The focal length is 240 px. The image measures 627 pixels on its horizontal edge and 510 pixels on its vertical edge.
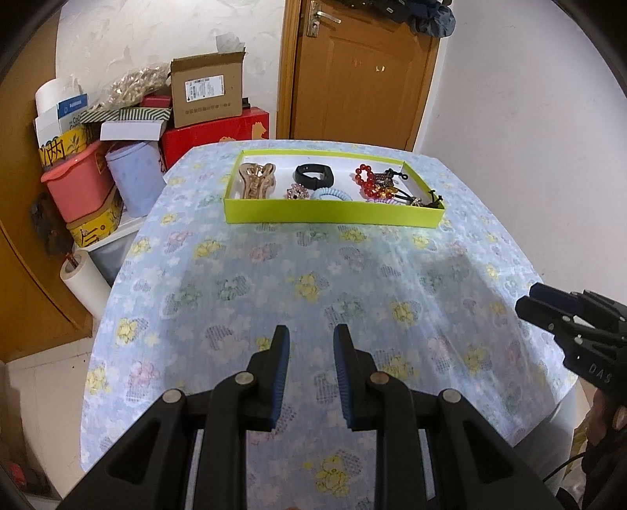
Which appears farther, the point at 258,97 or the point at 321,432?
the point at 258,97

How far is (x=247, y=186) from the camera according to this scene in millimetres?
257

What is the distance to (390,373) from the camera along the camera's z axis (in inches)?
6.56

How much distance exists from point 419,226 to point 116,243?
2.966 feet

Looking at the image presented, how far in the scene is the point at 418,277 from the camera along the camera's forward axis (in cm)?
23.6

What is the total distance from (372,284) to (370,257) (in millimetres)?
36

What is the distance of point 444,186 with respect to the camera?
406 millimetres

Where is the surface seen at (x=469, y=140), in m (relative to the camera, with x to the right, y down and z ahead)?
(0.906, -0.734, 1.002)

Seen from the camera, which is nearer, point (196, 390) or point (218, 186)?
point (196, 390)

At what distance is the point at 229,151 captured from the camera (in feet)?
1.354

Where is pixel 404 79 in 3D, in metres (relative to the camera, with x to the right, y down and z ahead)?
(0.506, -1.023, 0.924)

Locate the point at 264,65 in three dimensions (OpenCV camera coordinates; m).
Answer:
(-0.183, -0.816, 0.696)

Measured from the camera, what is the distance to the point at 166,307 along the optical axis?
0.607 feet

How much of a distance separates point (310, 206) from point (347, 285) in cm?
9.7

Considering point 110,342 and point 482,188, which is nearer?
point 110,342

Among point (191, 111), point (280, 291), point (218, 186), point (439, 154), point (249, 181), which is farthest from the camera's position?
point (439, 154)

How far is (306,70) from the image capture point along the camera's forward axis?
74.4cm

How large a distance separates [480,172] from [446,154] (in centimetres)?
26.6

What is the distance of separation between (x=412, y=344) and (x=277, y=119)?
1.043 m

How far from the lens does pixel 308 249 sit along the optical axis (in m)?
0.247

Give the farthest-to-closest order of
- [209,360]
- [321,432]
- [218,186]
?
[218,186], [209,360], [321,432]

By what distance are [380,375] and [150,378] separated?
16.7 cm

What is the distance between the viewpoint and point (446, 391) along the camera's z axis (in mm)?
66
